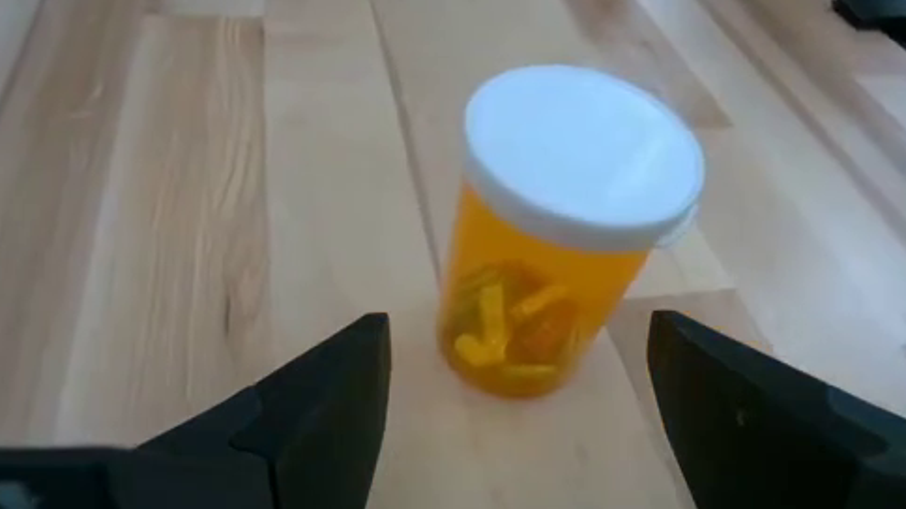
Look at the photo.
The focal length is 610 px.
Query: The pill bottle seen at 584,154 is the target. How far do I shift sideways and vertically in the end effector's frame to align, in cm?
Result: right: 1.0 centimetres / up: 3.3 centimetres
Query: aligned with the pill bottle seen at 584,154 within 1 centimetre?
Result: nope
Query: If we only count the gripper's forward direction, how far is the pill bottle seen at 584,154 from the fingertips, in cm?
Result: about 0.8 centimetres
